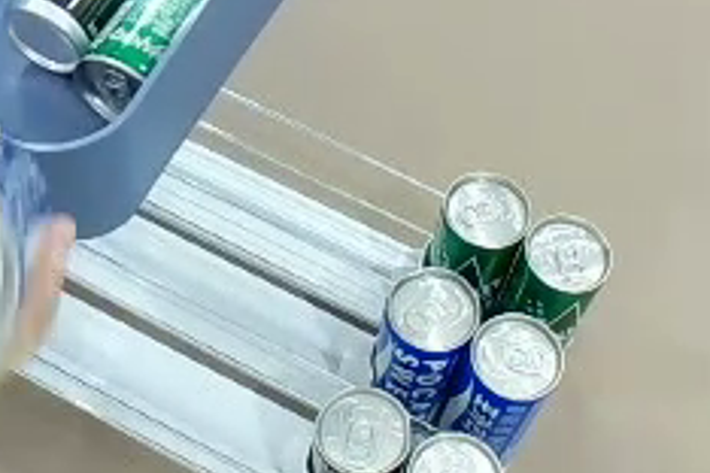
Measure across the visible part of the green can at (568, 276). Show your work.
Real size ≈ 4.9 cm
Edge pixels: (522, 252), (597, 292)
Size in pixels = √((597 − 522)² + (292 − 252)²) = 85 px
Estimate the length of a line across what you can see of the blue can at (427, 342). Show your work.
Real size ≈ 4.6 cm
Edge pixels: (383, 324), (462, 357)
Size in pixels = √((462 − 383)² + (357 − 324)²) = 86 px
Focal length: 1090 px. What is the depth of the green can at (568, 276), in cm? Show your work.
Depth = focal length × real size ÷ size in pixels = 1090 × 4.9 ÷ 85 = 62.8 cm
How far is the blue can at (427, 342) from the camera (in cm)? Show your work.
Depth = focal length × real size ÷ size in pixels = 1090 × 4.6 ÷ 86 = 58.3 cm
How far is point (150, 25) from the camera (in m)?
0.496
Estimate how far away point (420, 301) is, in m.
0.595
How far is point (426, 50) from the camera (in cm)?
84.8
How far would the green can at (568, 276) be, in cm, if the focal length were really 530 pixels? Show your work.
Depth = focal length × real size ÷ size in pixels = 530 × 4.9 ÷ 85 = 30.6 cm
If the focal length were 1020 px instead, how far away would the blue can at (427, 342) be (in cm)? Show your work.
Depth = focal length × real size ÷ size in pixels = 1020 × 4.6 ÷ 86 = 54.6 cm
